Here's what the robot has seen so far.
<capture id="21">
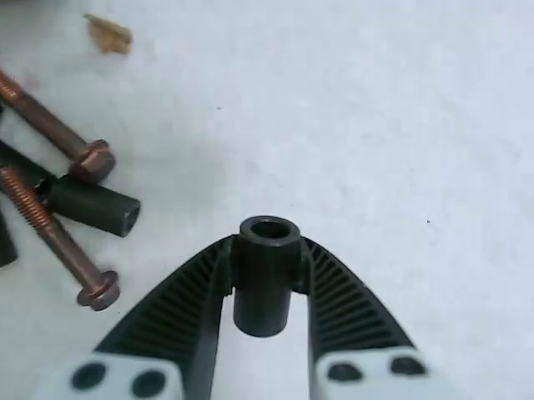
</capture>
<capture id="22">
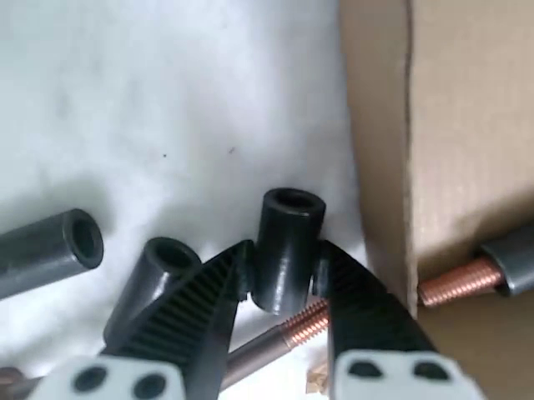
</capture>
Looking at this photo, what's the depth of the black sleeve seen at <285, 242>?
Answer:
about 0.117 meters
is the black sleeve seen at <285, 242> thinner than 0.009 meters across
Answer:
no
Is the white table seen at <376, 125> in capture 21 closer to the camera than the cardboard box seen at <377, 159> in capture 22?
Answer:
no
